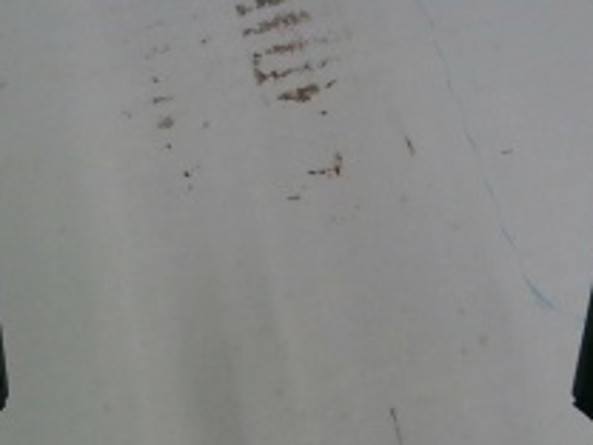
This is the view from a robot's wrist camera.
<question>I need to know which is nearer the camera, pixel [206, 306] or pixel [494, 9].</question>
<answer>Pixel [206, 306].</answer>
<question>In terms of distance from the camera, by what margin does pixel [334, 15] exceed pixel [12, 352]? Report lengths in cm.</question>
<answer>6 centimeters.</answer>
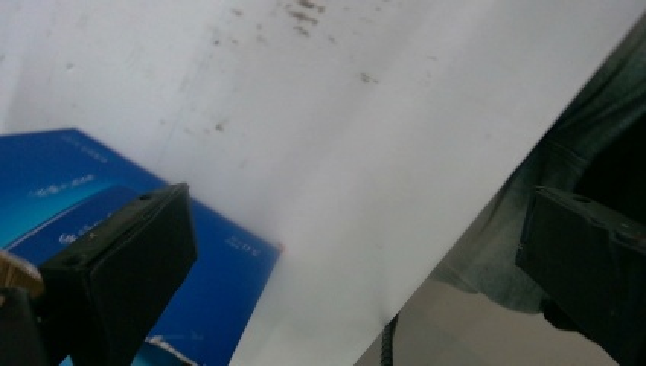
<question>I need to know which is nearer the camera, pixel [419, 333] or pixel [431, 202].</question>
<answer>Pixel [431, 202].</answer>
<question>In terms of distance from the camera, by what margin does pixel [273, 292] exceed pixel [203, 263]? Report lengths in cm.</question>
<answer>9 centimeters.</answer>
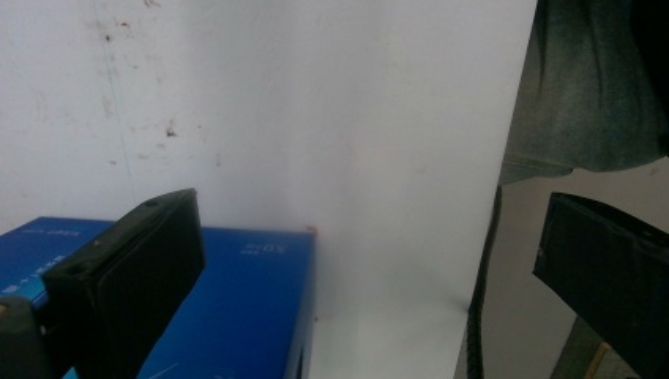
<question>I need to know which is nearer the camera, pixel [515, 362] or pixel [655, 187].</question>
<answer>Pixel [655, 187].</answer>
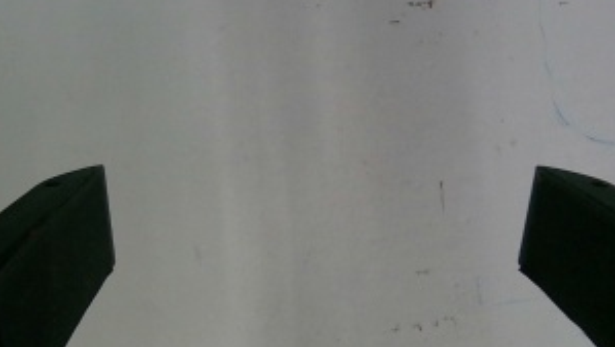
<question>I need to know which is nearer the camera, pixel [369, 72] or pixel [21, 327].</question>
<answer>Pixel [21, 327].</answer>
